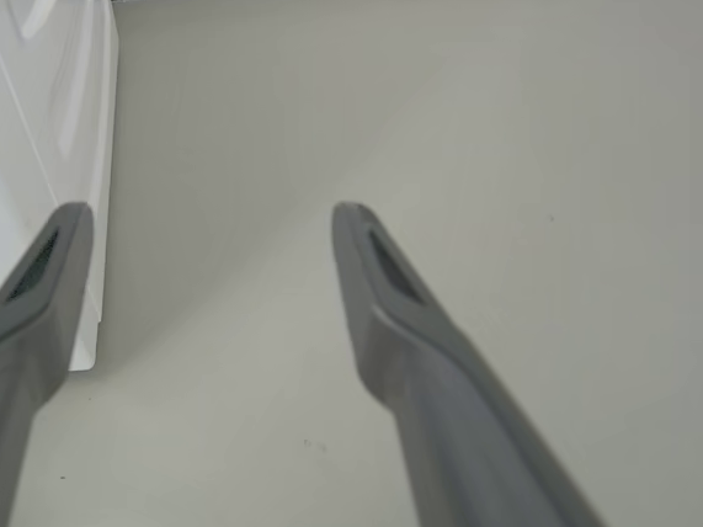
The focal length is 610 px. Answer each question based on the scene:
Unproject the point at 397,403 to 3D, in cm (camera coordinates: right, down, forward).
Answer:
(0.6, 1.9, 9.1)

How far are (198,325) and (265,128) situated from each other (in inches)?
10.16

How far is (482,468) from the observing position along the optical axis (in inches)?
2.91

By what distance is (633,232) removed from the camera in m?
0.644

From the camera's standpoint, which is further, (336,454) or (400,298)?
(336,454)

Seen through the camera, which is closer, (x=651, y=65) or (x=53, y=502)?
(x=53, y=502)

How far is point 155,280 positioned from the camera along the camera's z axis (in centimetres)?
55.3

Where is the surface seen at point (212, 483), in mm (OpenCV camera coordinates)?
(-104, 163, 464)

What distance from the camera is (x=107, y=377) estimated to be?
495 millimetres

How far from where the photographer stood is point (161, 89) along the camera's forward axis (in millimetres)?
704

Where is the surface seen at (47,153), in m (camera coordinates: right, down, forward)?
(-0.195, -0.070, 0.359)

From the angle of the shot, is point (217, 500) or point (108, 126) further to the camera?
point (108, 126)

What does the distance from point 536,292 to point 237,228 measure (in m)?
0.275

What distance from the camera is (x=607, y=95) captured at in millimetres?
757

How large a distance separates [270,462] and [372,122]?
389 mm

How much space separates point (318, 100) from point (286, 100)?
0.123 ft

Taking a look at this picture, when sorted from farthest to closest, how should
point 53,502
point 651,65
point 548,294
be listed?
point 651,65, point 548,294, point 53,502

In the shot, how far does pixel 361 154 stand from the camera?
2.196 ft

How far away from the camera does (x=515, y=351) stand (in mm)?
557

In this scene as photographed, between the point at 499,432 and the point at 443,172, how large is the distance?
603 mm

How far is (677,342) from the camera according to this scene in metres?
0.581

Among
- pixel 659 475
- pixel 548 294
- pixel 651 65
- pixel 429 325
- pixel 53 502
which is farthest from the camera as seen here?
pixel 651 65

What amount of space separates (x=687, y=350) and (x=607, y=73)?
357 millimetres
